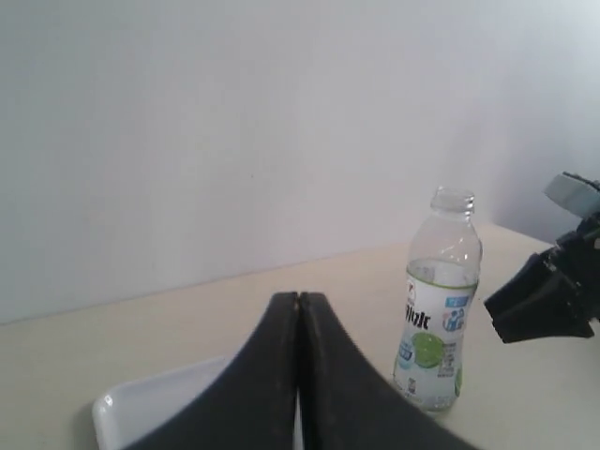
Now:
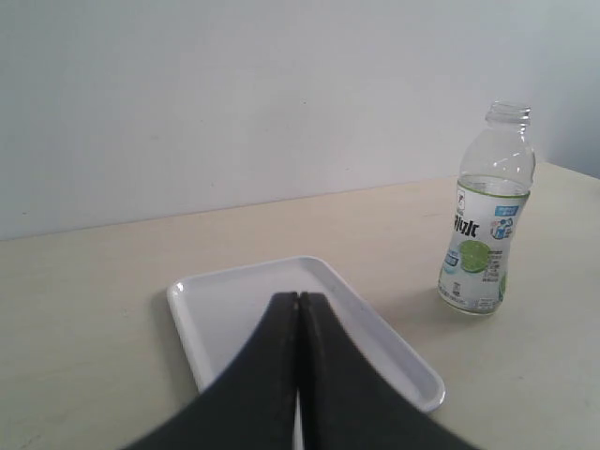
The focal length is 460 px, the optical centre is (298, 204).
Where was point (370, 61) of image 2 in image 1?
[316, 137]
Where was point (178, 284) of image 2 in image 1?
[106, 397]
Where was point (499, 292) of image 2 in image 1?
[455, 388]
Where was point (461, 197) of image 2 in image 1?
[411, 286]
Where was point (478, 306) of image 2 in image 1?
[435, 404]
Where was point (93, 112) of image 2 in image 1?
[16, 199]
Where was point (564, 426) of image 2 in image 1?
out of view
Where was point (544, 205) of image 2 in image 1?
[493, 274]
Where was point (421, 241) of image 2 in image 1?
[375, 322]
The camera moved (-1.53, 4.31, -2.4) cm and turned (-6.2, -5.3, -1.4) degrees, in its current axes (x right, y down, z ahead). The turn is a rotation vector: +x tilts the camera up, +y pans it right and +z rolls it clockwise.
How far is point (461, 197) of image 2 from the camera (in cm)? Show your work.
Same point in image 1: (411, 286)
Lens distortion: small
With the camera's turn undone = (411, 286) rotated by (6.2, 5.3, 1.4) degrees = (454, 240)
Shift in y = 240 − 197 = 43 px
Pixels from centre = 240 − 204 = 36 px
Depth = (focal length × move down − pixels from centre × move ahead) / shift = (460 × 4.31 − 36 × (-2.4)) / 43 = (1982.6 − (-86.4)) / 43 = 2069 / 43 = 48.1 cm
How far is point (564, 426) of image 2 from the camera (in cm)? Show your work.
Same point in image 1: out of view, so can't triangulate
Estimated depth ≈ 37.3 cm
